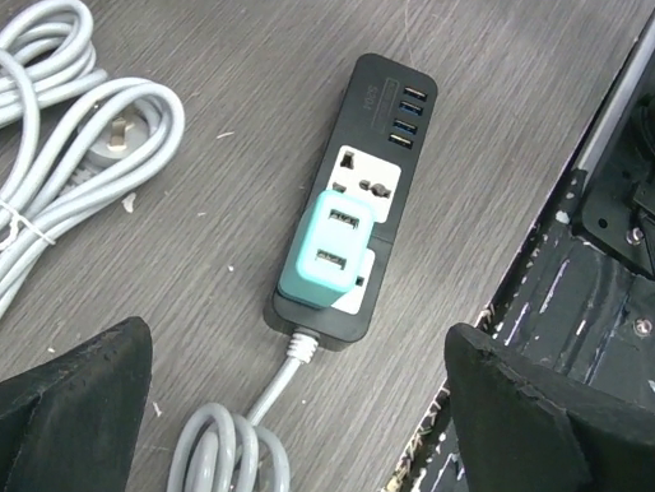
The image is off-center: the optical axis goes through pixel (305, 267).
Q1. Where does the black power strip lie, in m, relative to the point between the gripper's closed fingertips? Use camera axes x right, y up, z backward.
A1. (0.048, 0.109, -0.146)

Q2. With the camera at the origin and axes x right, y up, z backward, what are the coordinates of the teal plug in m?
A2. (0.007, 0.000, -0.217)

